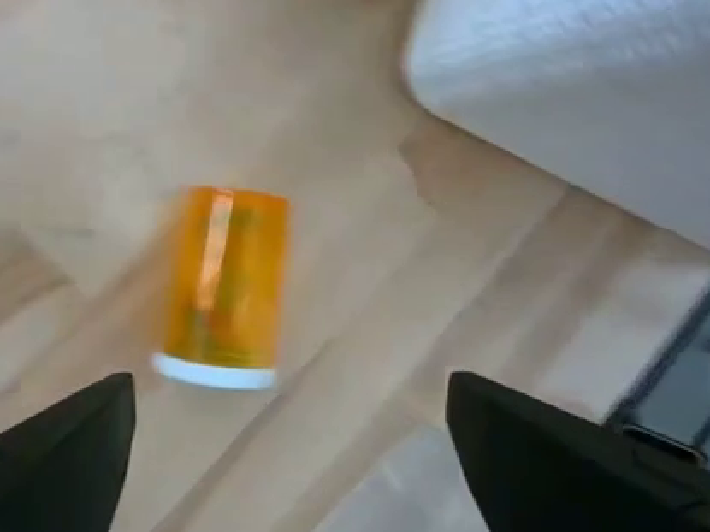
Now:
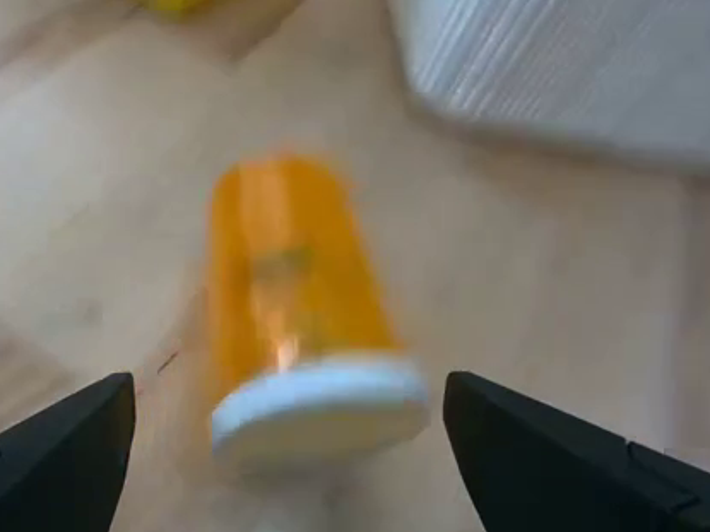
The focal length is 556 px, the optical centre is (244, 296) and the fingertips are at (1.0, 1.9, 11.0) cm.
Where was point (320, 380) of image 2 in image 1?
[219, 376]
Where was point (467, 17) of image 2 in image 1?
[461, 59]
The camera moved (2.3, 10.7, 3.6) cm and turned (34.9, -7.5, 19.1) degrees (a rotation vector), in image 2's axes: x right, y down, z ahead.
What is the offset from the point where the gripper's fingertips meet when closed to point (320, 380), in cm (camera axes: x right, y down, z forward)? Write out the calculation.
In image 1: (219, 376)
Lens distortion: small
Without the rotation = (219, 376) rotated by (-34.9, 7.5, -19.1) degrees = (407, 801)
Shift in y = 801 − 380 = 421 px
Pixels from centre = 801 − 296 = 505 px
Depth = (focal length × move down − pixels from centre × move ahead) ÷ shift = (556 × 10.7 − 505 × 3.6) ÷ 421 = (5949.2 − 1818) ÷ 421 = 4131.2 ÷ 421 = 9.8 cm
Right of the camera = (x − centre x) × depth ÷ focal length = (320 − 244) × 9.8 ÷ 556 = 1.3 cm
Down from the camera = (y − centre y) × depth ÷ focal length = (380 − 296) × 9.8 ÷ 556 = 1.5 cm
Offset = (right, down, depth) − fingertips = (1.3, 1.5, 9.8) − (1.0, 1.9, 11.0) = (0.3, -0.4, -1.2) cm
Between the fingers? yes
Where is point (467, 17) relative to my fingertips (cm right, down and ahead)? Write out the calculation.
In image 1: (461, 59)
Lens distortion: small
Without the rotation = (461, 59) rotated by (-34.9, 7.5, -19.1) degrees = (492, 336)
Shift in y = 336 − 17 = 319 px
Pixels from centre = 336 − 296 = 40 px
Depth = (focal length × move down − pixels from centre × move ahead) ÷ shift = (556 × 10.7 − 40 × 3.6) ÷ 319 = (5949.2 − 144) ÷ 319 = 5805.2 ÷ 319 = 18.2 cm
Right of the camera = (x − centre x) × depth ÷ focal length = (467 − 244) × 18.2 ÷ 556 = 7.3 cm
Down from the camera = (y − centre y) × depth ÷ focal length = (17 − 296) × 18.2 ÷ 556 = -9.1 cm
Offset = (right, down, depth) − fingertips = (7.3, -9.1, 18.2) − (1.0, 1.9, 11.0) = (6.3, -11.0, 7.2) cm
Between the fingers? no
